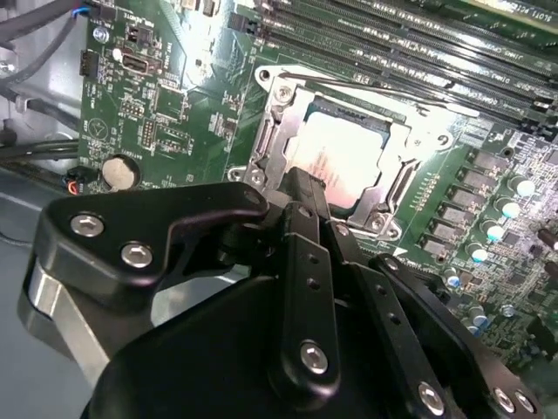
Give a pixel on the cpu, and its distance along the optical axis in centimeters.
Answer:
[342, 156], 17.8 centimeters

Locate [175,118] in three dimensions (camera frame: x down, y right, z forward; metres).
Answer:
(-0.049, -0.057, 0.192)

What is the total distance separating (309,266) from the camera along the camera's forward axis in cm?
9.2

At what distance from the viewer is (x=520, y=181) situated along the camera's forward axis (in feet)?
0.556

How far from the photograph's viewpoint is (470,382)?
0.086 m

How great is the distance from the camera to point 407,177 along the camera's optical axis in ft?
0.592

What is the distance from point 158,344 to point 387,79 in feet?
0.505

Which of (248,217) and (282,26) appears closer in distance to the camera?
(248,217)

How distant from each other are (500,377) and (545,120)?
0.123 meters

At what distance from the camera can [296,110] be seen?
0.173m

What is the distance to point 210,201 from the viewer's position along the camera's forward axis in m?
0.102

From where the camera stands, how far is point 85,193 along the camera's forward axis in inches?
8.71

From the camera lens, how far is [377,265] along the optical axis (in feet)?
0.394

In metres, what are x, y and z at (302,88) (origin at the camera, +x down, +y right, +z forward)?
(-0.058, 0.012, 0.170)

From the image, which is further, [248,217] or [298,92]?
[298,92]

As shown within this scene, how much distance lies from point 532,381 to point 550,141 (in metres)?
0.159

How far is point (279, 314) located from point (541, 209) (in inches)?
6.90

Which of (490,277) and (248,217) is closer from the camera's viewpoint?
(248,217)
